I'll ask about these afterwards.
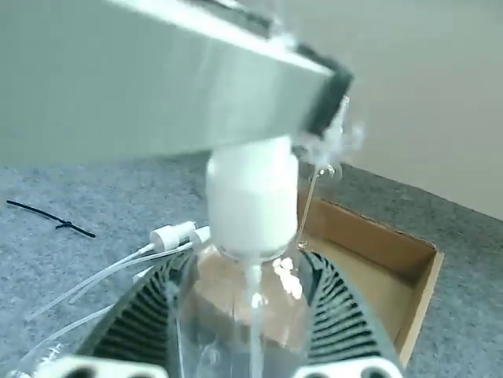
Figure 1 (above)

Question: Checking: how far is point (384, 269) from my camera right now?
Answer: 32.0 centimeters.

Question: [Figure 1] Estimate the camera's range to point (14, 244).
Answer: 30.5 centimeters.

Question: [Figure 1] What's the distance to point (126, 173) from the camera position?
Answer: 41.6 centimeters.

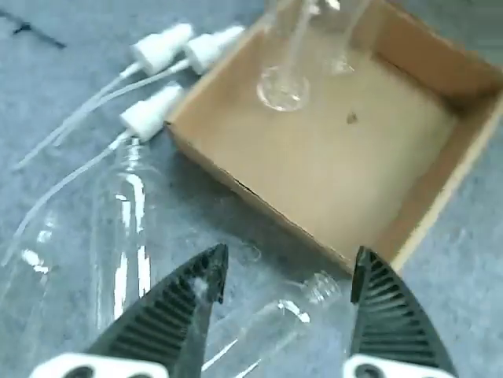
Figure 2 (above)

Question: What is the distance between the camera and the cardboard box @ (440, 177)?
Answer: 20.7 centimeters.

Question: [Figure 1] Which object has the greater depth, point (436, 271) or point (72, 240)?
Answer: Point (72, 240).

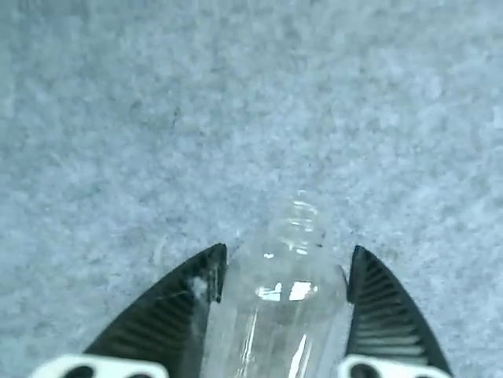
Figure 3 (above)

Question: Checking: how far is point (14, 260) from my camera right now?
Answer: 13.7 centimeters.

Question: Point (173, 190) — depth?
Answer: 12.8 centimeters.

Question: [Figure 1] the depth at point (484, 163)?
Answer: 39.5 centimeters.

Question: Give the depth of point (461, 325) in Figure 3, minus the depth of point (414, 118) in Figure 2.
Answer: -10.4 centimeters.

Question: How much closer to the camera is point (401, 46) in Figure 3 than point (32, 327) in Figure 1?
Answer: 12.9 centimeters.

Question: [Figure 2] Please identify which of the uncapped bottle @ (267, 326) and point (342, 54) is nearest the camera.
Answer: The uncapped bottle @ (267, 326).

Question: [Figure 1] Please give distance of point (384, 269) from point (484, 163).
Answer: 18.7 centimeters.

